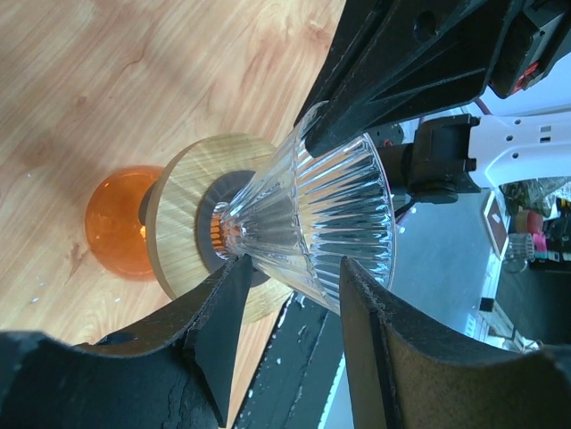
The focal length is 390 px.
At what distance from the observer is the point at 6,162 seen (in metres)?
0.249

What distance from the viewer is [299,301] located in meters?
0.427

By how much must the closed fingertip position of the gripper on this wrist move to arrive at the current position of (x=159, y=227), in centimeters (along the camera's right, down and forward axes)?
(-5.8, -1.3, 2.3)

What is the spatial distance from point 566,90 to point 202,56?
0.597 metres

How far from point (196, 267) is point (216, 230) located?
21 millimetres

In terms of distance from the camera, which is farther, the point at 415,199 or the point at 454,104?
the point at 415,199

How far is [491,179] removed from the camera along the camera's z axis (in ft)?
1.252

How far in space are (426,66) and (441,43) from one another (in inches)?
0.41

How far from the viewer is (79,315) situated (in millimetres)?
277

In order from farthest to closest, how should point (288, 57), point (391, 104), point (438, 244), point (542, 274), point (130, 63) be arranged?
point (542, 274) → point (438, 244) → point (288, 57) → point (130, 63) → point (391, 104)

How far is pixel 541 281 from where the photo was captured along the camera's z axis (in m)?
3.483

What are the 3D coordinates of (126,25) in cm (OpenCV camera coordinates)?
(-12.5, -14.8, 30.3)

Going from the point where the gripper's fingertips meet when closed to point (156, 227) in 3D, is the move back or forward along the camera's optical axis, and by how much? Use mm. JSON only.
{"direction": "forward", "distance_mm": 22}

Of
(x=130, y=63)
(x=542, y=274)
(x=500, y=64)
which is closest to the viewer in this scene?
(x=500, y=64)

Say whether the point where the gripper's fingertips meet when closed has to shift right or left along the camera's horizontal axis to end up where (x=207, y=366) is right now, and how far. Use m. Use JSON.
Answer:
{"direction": "left", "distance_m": 0.019}

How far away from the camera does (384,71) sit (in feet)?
0.438

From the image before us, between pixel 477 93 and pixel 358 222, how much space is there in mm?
78

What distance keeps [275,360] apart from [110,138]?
0.266 meters

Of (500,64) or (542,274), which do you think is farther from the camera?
(542,274)

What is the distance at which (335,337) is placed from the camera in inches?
18.29

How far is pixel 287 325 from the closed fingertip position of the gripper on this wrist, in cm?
28.5

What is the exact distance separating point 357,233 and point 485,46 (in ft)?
0.319

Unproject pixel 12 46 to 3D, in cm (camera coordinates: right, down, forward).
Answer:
(-17.7, -10.9, 25.3)

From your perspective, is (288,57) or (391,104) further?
(288,57)

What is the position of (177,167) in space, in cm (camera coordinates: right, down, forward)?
(-4.9, -2.1, 17.8)

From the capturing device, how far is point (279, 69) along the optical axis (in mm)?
416

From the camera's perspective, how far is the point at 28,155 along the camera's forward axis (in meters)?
0.258
